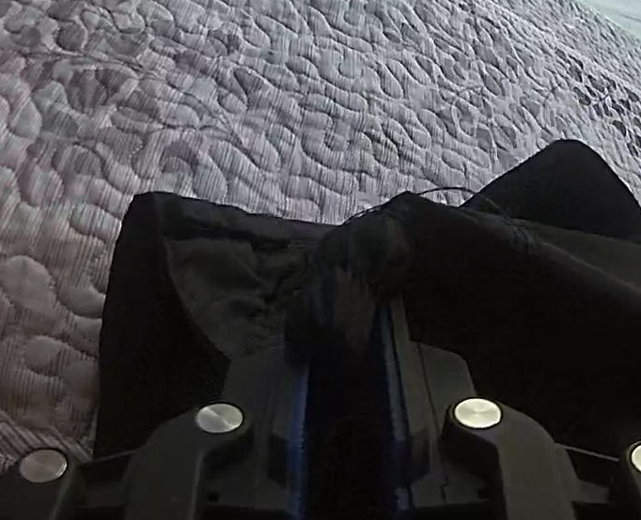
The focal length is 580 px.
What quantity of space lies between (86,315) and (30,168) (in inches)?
3.00

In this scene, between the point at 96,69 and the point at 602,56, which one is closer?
the point at 96,69

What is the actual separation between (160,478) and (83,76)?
26.8 centimetres

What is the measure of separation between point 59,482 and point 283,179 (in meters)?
0.262

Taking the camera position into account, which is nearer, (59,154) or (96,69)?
(59,154)

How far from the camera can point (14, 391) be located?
0.691ft

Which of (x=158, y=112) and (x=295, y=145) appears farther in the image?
(x=295, y=145)

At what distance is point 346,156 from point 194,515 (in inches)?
11.76

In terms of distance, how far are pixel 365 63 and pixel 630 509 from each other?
371 mm

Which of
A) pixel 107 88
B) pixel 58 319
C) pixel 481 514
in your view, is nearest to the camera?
pixel 481 514

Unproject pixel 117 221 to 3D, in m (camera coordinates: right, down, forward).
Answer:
(-0.094, -0.016, 0.257)

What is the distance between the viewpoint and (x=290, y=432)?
0.268ft

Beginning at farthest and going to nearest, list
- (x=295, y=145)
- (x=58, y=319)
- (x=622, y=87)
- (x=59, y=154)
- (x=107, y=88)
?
1. (x=622, y=87)
2. (x=295, y=145)
3. (x=107, y=88)
4. (x=59, y=154)
5. (x=58, y=319)

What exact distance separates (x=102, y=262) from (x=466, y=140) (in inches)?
10.88

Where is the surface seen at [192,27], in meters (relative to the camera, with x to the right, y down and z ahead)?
(-0.083, -0.145, 0.339)

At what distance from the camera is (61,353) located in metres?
0.223

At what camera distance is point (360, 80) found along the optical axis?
37.9 centimetres

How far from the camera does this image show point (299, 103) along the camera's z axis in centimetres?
34.9

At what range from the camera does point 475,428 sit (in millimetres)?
77

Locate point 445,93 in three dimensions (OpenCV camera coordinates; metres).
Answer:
(0.096, -0.126, 0.421)

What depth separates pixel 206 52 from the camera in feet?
1.089

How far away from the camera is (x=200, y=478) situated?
0.071 m

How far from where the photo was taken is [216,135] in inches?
12.16
